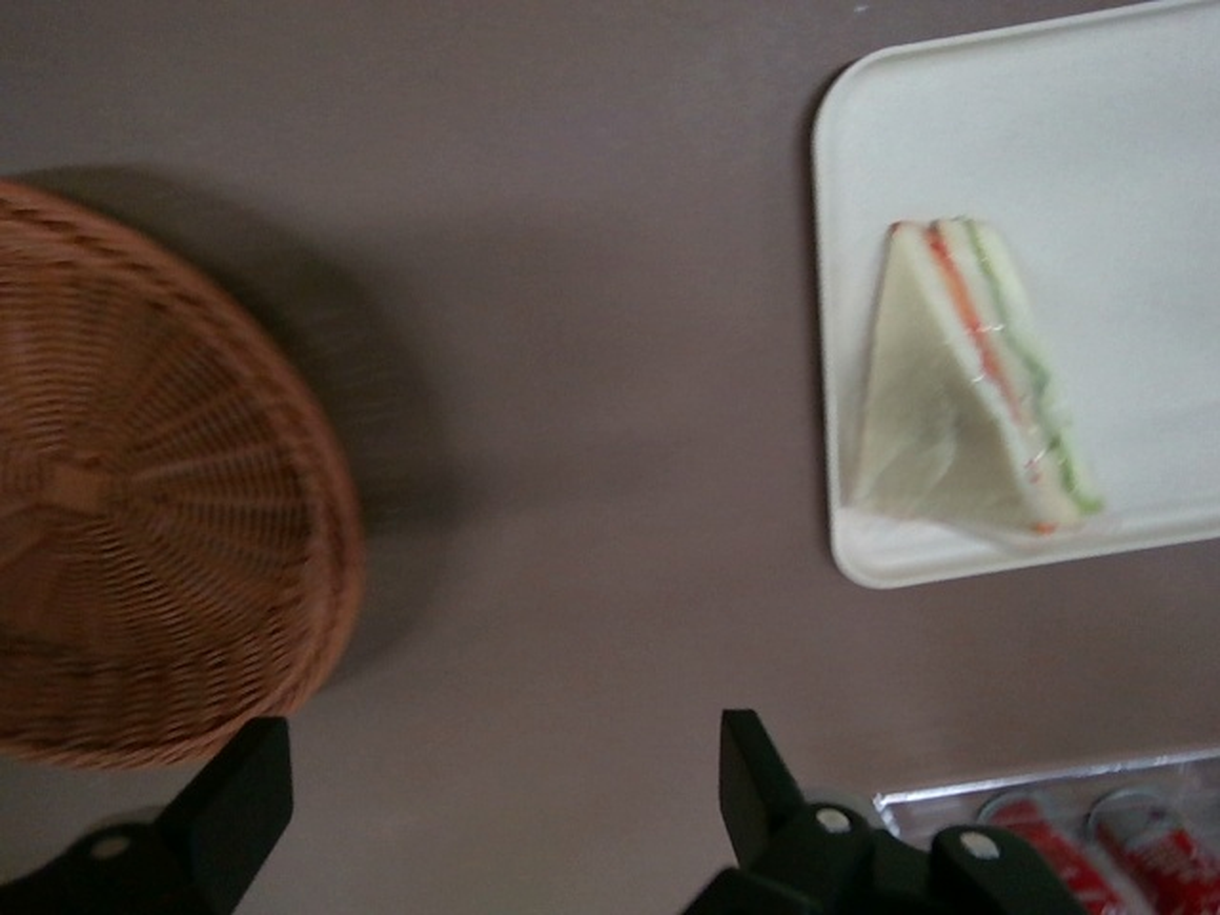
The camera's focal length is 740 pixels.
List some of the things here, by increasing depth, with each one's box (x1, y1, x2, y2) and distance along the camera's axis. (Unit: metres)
1. white plastic tray: [814, 0, 1220, 587], 0.329 m
2. brown wicker basket: [0, 181, 364, 766], 0.378 m
3. red soda can: [1088, 787, 1220, 915], 0.468 m

